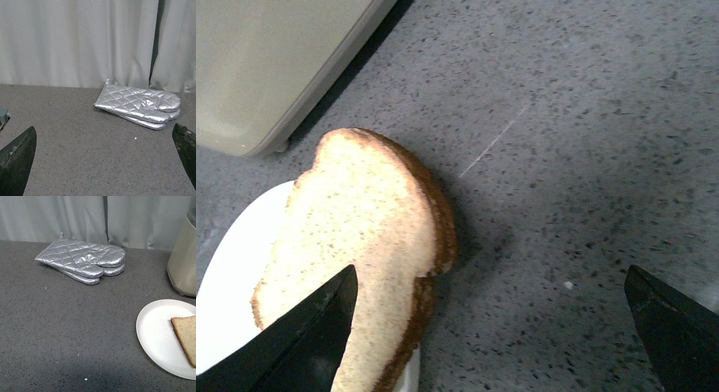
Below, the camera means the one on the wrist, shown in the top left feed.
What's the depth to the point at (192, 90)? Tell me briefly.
Depth: 67.8cm.
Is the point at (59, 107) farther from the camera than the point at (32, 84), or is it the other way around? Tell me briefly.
The point at (32, 84), I'd say.
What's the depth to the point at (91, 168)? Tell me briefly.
Roughly 36.0cm from the viewpoint.
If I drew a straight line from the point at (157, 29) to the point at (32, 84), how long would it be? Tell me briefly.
Estimated: 50.3cm.
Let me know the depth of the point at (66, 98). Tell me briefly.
Around 58.4cm.
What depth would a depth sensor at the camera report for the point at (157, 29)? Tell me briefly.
55.2cm from the camera.
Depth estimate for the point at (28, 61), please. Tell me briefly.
About 59.8cm from the camera.
